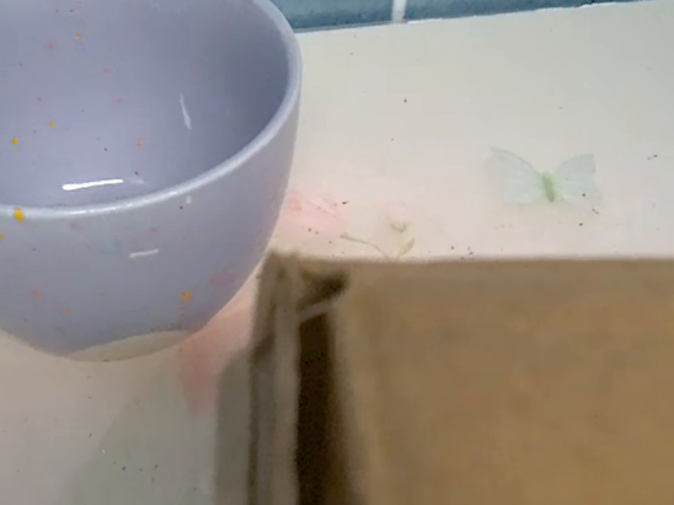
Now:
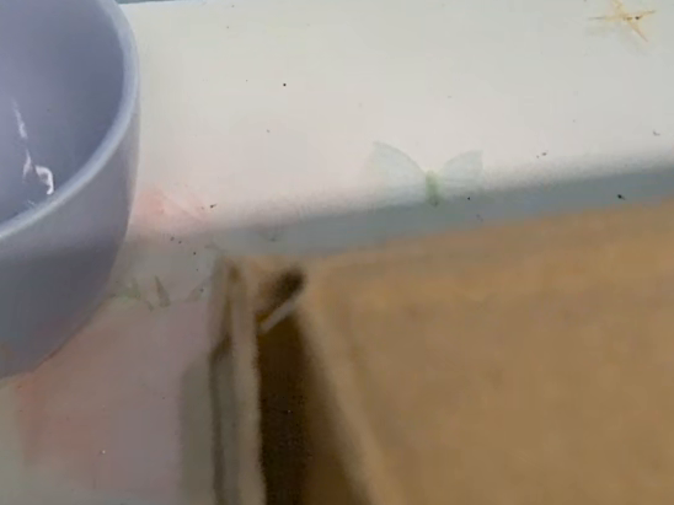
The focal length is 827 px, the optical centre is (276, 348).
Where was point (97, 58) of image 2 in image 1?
[262, 58]
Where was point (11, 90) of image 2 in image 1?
[176, 96]
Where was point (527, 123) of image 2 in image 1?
[635, 129]
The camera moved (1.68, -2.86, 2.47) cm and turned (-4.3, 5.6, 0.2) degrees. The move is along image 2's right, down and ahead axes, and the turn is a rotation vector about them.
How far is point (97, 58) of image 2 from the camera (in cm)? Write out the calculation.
Same point in image 1: (262, 58)
Lens distortion: small, but non-square pixels can throw off triangulation
Depth ~ 21.0 cm
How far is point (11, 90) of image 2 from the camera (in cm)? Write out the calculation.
Same point in image 1: (176, 96)
Lens distortion: small, but non-square pixels can throw off triangulation
Depth ~ 24.2 cm
